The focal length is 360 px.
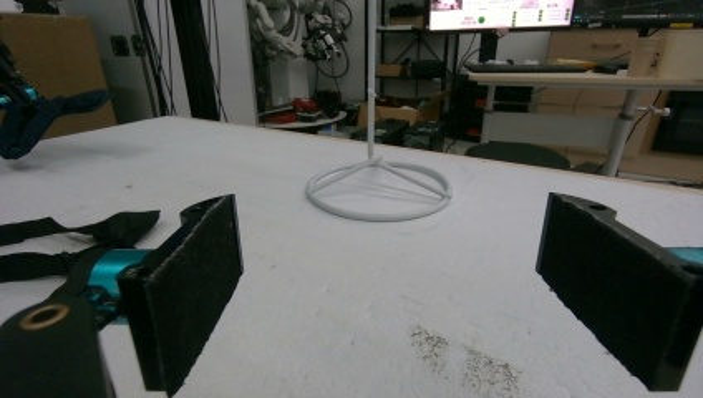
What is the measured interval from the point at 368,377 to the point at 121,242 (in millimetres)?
181

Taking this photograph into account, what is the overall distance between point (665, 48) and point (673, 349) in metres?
1.51

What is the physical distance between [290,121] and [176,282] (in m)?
3.10

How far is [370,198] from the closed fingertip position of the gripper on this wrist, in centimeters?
21.5

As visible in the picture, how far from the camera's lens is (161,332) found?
0.205ft

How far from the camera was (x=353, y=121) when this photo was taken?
3.32 metres

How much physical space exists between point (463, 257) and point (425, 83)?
311.7 cm

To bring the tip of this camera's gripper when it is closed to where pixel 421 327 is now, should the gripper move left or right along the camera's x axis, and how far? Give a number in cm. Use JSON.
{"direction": "right", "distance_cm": 2.7}

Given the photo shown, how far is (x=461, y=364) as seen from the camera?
16.1 centimetres

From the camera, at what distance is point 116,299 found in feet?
0.21

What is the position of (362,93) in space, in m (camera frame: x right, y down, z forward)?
(0.102, -1.018, 3.521)

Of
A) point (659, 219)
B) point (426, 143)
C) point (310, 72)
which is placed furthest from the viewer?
point (310, 72)

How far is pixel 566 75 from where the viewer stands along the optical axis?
126.4cm

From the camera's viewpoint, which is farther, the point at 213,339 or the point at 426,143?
the point at 426,143

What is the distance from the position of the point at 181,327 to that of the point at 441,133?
76.82 inches

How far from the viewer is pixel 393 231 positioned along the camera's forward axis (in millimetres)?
271

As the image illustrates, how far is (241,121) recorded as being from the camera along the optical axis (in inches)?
104.91

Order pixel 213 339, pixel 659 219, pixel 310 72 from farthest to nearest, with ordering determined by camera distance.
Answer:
pixel 310 72
pixel 659 219
pixel 213 339

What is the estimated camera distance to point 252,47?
2819mm

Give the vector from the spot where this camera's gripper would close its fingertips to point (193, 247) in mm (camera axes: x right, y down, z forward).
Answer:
(-42, 4, -38)

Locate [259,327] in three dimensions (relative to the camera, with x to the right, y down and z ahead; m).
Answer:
(-0.047, 0.066, 0.182)

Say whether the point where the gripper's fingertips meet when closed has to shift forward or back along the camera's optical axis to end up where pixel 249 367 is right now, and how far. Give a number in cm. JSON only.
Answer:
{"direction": "forward", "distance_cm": 4.8}

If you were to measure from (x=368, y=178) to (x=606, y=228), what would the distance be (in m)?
0.30

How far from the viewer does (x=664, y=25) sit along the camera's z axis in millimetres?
1378

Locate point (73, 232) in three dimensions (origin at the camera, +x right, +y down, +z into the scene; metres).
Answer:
(-0.211, 0.027, 0.271)

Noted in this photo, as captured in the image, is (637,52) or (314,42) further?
(314,42)

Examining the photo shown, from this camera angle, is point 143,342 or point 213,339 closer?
point 143,342
